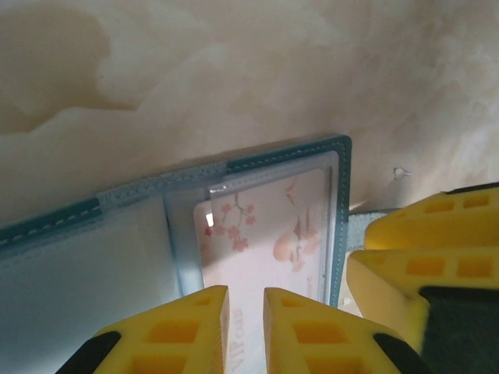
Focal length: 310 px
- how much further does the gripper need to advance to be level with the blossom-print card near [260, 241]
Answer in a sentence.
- The remaining forward travel before the fingers are even with the blossom-print card near [260, 241] is 3.0 cm.
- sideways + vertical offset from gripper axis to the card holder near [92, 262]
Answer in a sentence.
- To center the card holder near [92, 262] on the tool axis, the gripper moves 4.6 cm to the left and 1.2 cm up.
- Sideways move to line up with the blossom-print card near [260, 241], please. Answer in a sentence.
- The sideways correction needed to align the end effector with the blossom-print card near [260, 241] is 0.5 cm to the right.
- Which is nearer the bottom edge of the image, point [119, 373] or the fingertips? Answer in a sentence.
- Point [119, 373] is nearer the bottom of the image than the fingertips.
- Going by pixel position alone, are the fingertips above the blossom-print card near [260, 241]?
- No.
